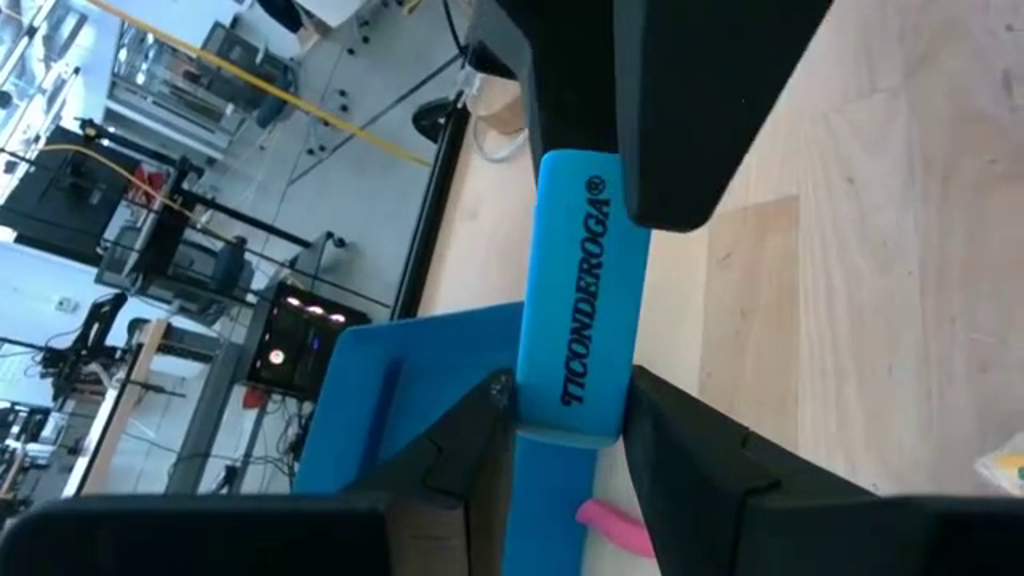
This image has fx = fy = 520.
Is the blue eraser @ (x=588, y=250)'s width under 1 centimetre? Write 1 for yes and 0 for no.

0

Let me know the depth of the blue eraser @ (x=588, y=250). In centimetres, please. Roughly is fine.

That's 10 centimetres.

